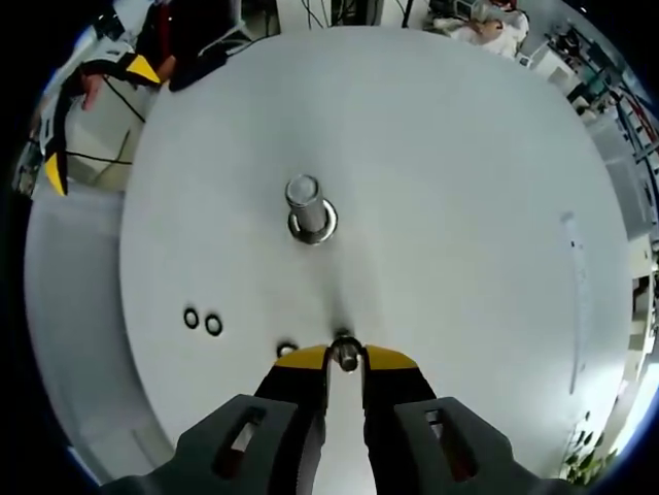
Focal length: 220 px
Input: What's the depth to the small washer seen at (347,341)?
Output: 125 mm
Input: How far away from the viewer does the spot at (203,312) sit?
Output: 157 mm
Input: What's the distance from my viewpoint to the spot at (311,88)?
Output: 200 mm
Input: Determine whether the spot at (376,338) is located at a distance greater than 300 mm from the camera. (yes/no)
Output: no
